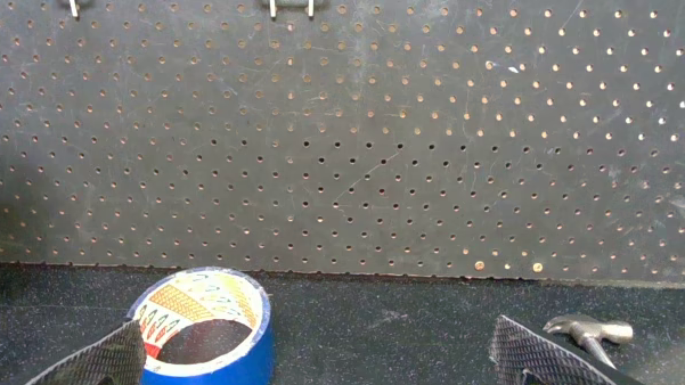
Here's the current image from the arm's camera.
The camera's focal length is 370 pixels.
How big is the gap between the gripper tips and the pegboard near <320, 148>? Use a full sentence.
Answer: The gap from the gripper tips to the pegboard near <320, 148> is around 8.6 inches.
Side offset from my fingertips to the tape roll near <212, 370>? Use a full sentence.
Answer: The left-right offset of the tape roll near <212, 370> with respect to the end effector is 2.3 inches left.
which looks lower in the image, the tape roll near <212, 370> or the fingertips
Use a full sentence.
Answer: In the image, the tape roll near <212, 370> appears lower than the fingertips.
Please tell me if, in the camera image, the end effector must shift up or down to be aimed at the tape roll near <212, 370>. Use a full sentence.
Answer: To line up on the tape roll near <212, 370>, the camera view shows the gripper should go down.
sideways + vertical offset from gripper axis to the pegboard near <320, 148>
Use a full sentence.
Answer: The sideways and vertical offset from the gripper's axis to the pegboard near <320, 148> is 0.1 inches left and 1.1 inches down.
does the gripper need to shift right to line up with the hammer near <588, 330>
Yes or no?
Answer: yes
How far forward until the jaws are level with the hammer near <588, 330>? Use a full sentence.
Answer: Counting only the direction the gripper points, the hammer near <588, 330> is ahead of the jaw tips by 4.6 inches.
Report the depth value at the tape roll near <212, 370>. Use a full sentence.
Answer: Seen from the camera, the tape roll near <212, 370> lies at a depth of 7.8 inches.
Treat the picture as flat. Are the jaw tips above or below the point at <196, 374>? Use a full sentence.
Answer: In the picture, the jaw tips are above the point at <196, 374>.
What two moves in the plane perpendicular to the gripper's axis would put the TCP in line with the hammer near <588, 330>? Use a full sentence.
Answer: The in-plane displacement from the gripper axis to the hammer near <588, 330> amounts to 7.4 inches right and 4.9 inches down.
